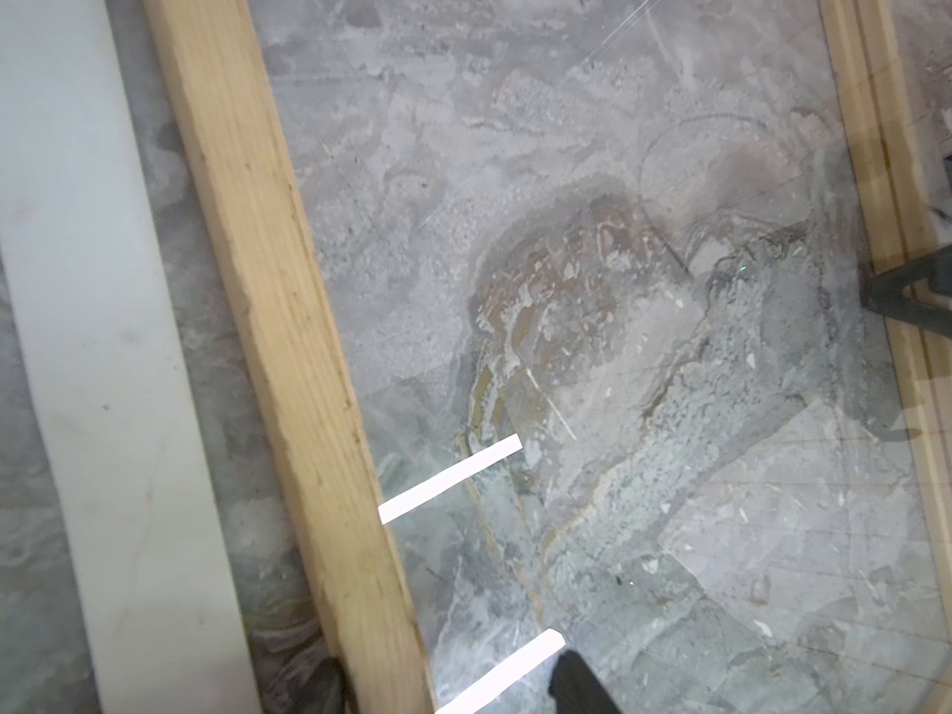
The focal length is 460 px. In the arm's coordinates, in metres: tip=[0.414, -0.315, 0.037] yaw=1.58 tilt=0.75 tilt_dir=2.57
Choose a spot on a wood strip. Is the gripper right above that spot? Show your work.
Wood strip: pixel (203, 30)
Where the gripper would land: (432, 674)
Gap right in the picture ≈ -0.051 m
Gap up in the picture ≈ 0.123 m
Picture right, in the arm's axes = (cos(yaw), sin(yaw)) = (cos(1.58), sin(1.58)) = (-0.009, 1.000)
Picture up, in the arm's axes = (-sin(yaw), cos(yaw)) = (-1.000, -0.009)
Move = gap right × picture right + gap up × picture up = -0.051 × (-0.009, 1.000) + 0.123 × (-1.000, -0.009) = (-0.123, -0.052) m
New position = tip + move = (0.414, -0.315) + (-0.123, -0.052) = (0.291, -0.367) m
Length of the move = √((-0.123)² + (-0.052)²) = 0.134 m
Lined up (within 0.02 m)? 0.134 ≥ 0.02, so no
